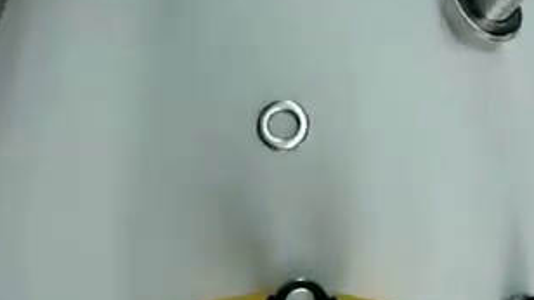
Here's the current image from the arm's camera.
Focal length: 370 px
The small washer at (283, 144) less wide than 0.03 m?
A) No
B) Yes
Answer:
B
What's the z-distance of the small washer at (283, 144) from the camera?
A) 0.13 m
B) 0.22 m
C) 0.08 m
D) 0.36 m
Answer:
A
